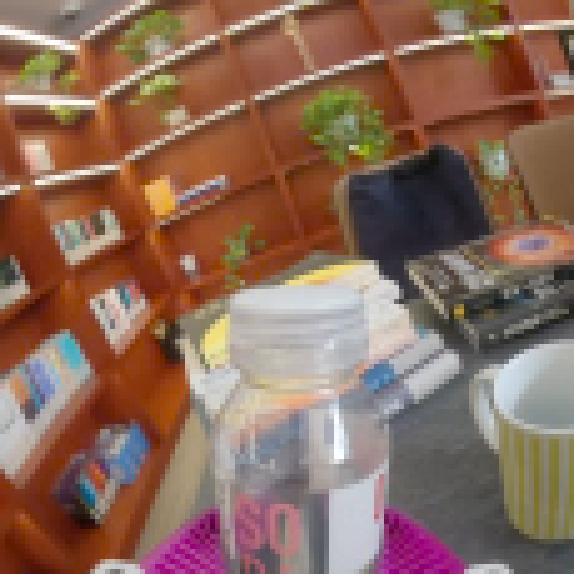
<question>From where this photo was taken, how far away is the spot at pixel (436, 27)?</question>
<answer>199.5cm</answer>
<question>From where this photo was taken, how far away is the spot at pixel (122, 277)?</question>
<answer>241.5cm</answer>
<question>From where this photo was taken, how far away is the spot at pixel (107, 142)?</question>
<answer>222.5cm</answer>
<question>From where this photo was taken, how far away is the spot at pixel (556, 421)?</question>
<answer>22.4cm</answer>
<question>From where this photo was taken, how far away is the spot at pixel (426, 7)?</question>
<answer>196.1cm</answer>
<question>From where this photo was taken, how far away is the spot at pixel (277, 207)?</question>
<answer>244.8cm</answer>
